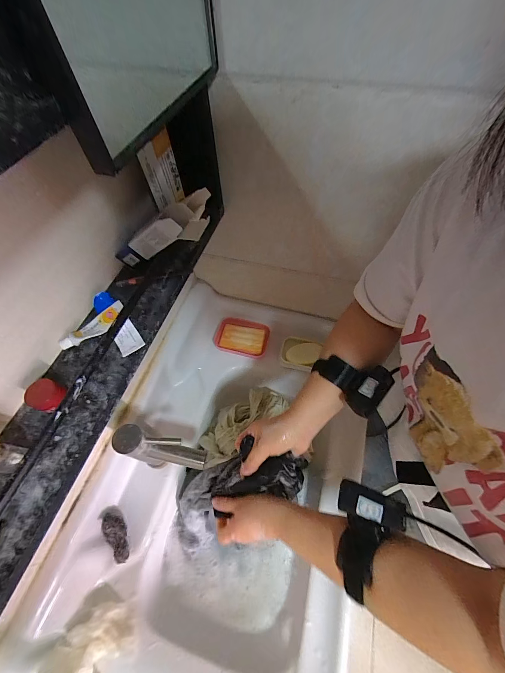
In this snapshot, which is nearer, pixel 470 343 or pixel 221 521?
pixel 470 343

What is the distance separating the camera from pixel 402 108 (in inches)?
12.33

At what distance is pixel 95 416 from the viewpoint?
0.985ft

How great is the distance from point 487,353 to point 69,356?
1.409 ft

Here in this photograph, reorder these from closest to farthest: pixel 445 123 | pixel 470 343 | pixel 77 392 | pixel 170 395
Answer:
pixel 470 343 → pixel 77 392 → pixel 445 123 → pixel 170 395

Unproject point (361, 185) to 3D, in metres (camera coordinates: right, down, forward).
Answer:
(0.160, -0.222, 0.394)

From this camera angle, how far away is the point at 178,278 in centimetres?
39.8

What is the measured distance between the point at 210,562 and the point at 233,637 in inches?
4.25

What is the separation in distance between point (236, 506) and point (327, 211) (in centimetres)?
48.0

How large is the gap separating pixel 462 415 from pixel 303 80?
403mm

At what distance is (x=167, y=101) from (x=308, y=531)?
640mm

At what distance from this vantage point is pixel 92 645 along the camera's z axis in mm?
410

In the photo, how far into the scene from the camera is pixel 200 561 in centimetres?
51.4

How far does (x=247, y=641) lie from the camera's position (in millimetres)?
447

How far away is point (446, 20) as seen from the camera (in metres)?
0.255

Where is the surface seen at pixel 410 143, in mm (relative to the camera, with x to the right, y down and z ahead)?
(198, -242, 336)

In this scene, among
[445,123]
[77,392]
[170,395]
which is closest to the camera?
[77,392]

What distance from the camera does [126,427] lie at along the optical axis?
0.422m

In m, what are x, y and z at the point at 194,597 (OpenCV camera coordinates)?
(-0.105, 0.474, 0.488)

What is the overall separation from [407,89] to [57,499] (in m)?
0.567

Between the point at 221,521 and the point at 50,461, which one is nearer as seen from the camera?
the point at 50,461

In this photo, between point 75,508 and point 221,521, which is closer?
point 221,521

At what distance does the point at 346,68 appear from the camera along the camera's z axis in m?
0.292
